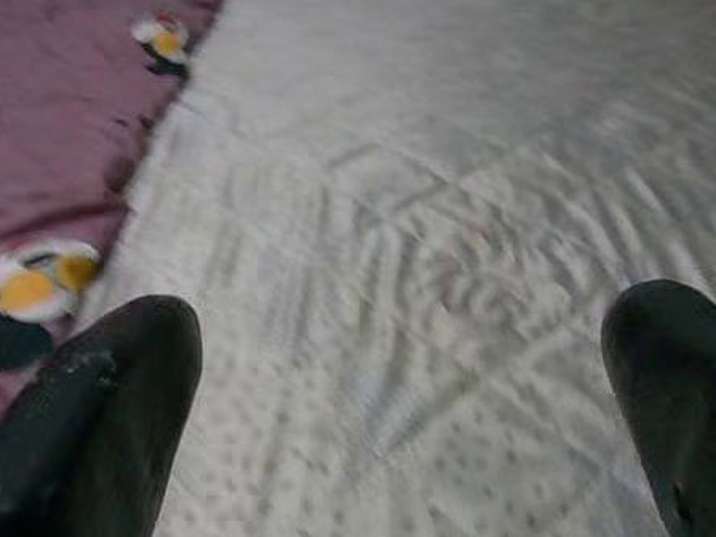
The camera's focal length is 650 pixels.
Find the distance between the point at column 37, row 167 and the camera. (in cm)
60.1 centimeters

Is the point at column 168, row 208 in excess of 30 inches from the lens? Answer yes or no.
no

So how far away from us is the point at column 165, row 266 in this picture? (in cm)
54.0 centimeters

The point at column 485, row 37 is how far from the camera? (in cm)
92.1 centimeters

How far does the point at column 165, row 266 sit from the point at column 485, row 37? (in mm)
601 millimeters

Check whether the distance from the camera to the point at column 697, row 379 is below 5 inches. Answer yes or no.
yes

